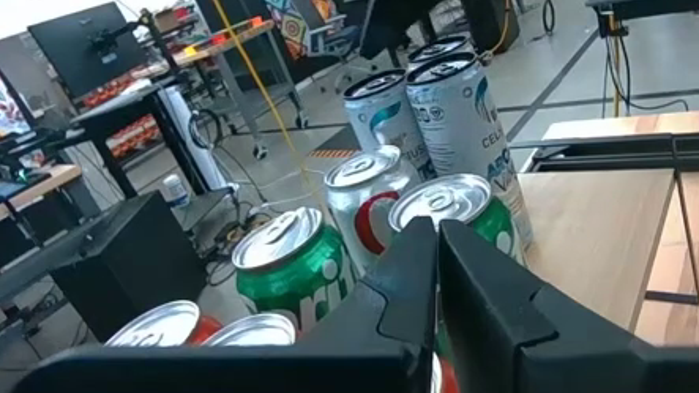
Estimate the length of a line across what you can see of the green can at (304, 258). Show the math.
True span ≈ 6.2 cm
Opposite edges: (250, 306), (337, 231)
Span in the image = √((337 - 250)² + (306 - 231)²) = 115 px
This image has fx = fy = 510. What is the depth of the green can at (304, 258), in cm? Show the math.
Distance from the camera = focal length · true span / span in the image = 510 · 6.2 / 115 = 27.5 cm
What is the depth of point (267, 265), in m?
0.267
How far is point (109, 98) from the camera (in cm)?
303.6
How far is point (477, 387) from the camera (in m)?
0.075
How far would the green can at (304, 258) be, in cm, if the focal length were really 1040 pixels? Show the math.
Distance from the camera = focal length · true span / span in the image = 1040 · 6.2 / 115 = 56.1 cm
